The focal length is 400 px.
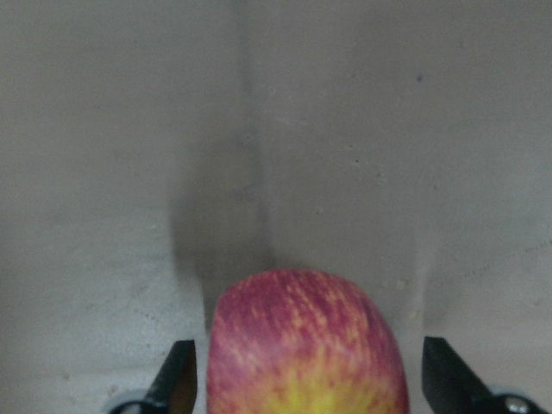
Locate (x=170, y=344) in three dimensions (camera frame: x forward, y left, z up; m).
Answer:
(0.156, 0.042, -0.053)

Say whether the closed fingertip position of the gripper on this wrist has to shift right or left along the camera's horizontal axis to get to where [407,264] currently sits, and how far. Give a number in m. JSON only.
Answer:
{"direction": "right", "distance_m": 0.038}

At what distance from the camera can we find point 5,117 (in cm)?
14.2

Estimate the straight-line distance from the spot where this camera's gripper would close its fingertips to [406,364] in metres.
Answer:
0.040

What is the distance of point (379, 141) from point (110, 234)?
0.345 feet

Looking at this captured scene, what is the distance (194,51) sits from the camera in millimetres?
140

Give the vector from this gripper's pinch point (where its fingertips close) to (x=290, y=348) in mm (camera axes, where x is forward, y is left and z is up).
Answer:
(-62, 9, 23)

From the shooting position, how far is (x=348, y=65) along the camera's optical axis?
0.466ft

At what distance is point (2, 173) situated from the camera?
0.145m

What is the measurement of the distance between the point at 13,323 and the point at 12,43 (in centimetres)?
10.3

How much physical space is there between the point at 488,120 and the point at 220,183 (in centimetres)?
10.1

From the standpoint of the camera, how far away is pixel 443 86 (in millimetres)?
144

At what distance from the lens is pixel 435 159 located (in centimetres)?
14.8

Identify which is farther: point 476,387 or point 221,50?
point 221,50

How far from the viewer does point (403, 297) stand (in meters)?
0.155

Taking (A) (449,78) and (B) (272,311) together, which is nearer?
(B) (272,311)

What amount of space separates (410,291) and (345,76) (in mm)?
85

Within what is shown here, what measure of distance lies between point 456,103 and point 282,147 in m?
0.065

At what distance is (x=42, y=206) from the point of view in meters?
0.147

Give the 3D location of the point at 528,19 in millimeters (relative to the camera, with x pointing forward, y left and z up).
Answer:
(141, -89, 67)

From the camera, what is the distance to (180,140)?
0.144 metres

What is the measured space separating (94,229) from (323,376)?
0.100 meters

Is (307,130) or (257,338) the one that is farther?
(307,130)

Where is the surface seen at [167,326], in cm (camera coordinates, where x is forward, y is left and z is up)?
(15.5, 4.2, -4.6)
